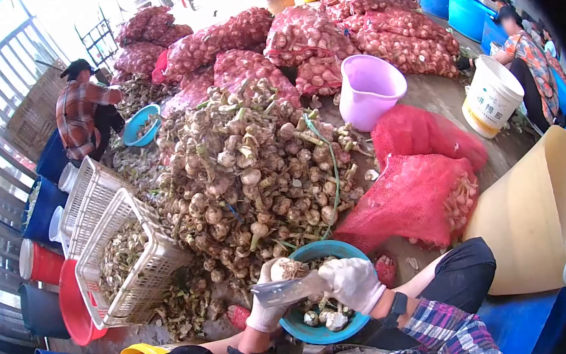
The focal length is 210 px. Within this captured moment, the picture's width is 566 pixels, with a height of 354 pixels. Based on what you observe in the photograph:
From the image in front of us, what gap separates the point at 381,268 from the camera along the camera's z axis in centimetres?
59.9

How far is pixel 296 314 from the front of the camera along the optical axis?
0.560 m

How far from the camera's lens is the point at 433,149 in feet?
2.055

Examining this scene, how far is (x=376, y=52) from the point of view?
3.177 feet

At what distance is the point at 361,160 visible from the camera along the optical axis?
84.1 cm

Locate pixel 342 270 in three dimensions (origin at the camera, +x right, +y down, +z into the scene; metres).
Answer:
(0.100, 0.152, 0.317)

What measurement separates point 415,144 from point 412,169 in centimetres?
9.8

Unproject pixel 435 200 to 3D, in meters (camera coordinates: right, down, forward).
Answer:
(0.460, 0.061, 0.518)

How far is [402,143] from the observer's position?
0.651 meters

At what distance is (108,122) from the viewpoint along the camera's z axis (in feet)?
3.510

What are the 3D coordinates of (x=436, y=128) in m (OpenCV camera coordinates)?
(0.567, -0.186, 0.619)

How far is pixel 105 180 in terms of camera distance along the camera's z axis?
0.751 m

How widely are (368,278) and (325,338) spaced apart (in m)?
0.304

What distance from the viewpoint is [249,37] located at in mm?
1093

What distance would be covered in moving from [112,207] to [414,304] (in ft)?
3.351

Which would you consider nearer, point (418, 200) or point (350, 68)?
point (418, 200)

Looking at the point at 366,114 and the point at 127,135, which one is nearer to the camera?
the point at 366,114

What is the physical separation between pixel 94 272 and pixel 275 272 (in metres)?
0.942

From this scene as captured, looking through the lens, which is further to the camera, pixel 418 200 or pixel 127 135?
pixel 127 135

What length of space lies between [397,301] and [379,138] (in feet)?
1.961

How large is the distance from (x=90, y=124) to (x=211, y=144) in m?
1.065

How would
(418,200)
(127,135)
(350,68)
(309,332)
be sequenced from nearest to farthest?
(309,332)
(418,200)
(350,68)
(127,135)

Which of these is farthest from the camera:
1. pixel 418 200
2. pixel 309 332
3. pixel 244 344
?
pixel 418 200
